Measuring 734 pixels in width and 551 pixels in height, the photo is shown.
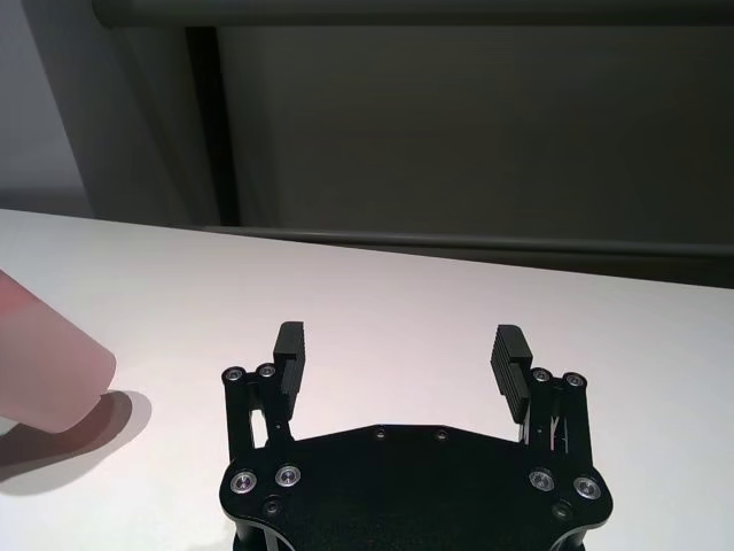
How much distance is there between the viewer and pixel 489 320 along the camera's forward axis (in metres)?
0.376

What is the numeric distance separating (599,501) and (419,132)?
843mm

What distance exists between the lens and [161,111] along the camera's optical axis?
78.9cm

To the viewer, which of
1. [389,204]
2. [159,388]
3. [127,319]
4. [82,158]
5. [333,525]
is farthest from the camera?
[389,204]

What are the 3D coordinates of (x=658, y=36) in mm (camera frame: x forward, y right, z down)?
(754, 487, -411)

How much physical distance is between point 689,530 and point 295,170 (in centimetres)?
86.1

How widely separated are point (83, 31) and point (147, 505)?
0.632 metres

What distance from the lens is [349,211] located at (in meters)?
0.978

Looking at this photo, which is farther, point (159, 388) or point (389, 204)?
point (389, 204)

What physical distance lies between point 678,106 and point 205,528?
3.180 ft

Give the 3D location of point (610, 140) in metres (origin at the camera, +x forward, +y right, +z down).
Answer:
(0.849, 0.456, -0.264)

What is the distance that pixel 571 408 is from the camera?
0.452 ft

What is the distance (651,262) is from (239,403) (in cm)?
94.4

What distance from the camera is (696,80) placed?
78.5 cm

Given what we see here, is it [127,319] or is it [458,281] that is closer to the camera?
[127,319]

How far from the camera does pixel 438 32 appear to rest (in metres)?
0.781

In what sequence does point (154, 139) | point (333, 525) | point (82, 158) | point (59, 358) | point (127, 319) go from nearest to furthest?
point (333, 525), point (59, 358), point (127, 319), point (82, 158), point (154, 139)

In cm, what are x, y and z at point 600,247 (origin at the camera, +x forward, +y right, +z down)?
(77.0, 39.5, -5.6)

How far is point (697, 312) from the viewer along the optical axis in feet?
1.258

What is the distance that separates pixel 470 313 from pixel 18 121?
0.612 meters

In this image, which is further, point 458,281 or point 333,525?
point 458,281

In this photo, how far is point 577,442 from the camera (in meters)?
0.128

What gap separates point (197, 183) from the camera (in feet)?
3.082
